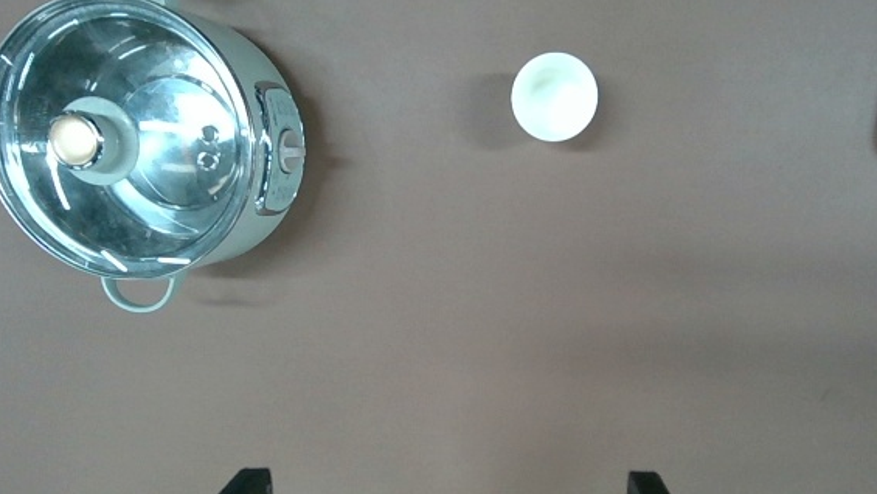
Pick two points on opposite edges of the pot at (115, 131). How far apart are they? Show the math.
Physical size ~ 25.7 cm
Edge pixels: (49, 250), (224, 26)
Size in pixels = sqrt((224 - 49)**2 + (250 - 26)**2) = 284 px
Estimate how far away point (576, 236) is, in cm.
64.1
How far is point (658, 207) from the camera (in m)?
0.631
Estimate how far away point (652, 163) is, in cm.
62.3
